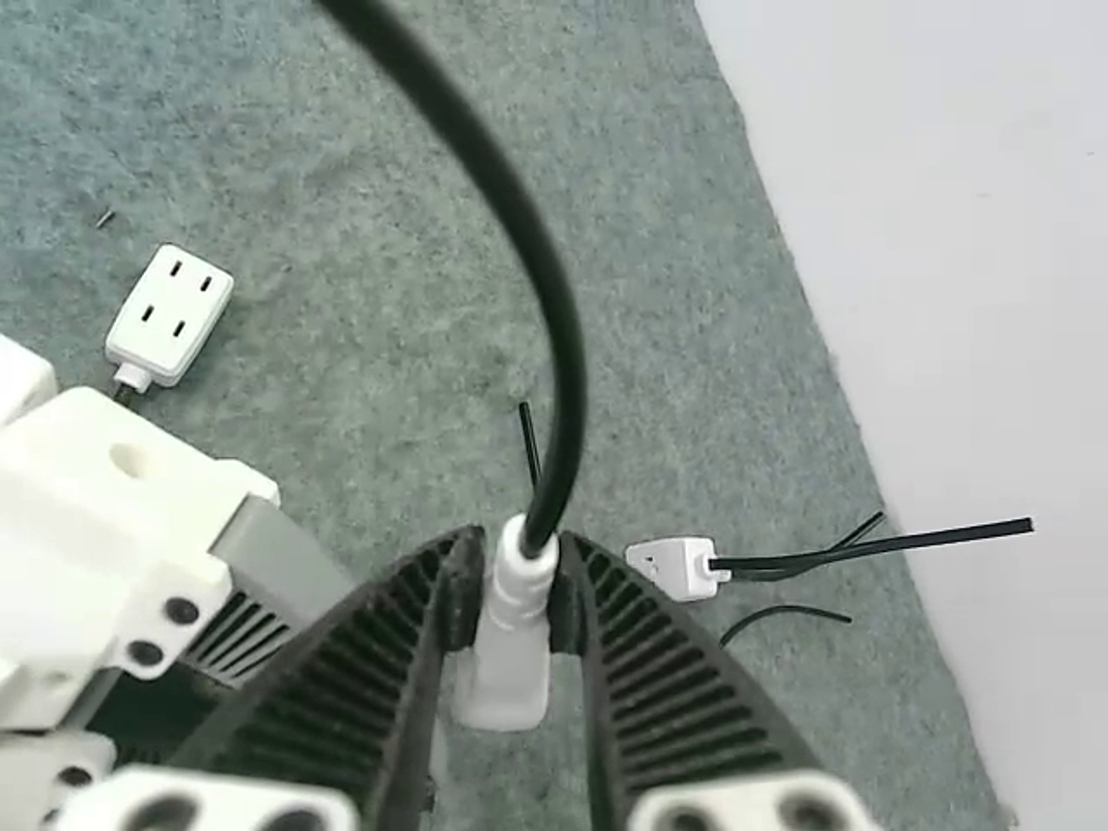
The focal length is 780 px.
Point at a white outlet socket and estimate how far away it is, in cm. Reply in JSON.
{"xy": [168, 312], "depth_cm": 30.1}
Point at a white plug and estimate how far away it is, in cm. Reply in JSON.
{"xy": [504, 651], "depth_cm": 13.3}
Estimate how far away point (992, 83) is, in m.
0.42
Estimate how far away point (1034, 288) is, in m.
0.43
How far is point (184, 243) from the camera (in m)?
0.33
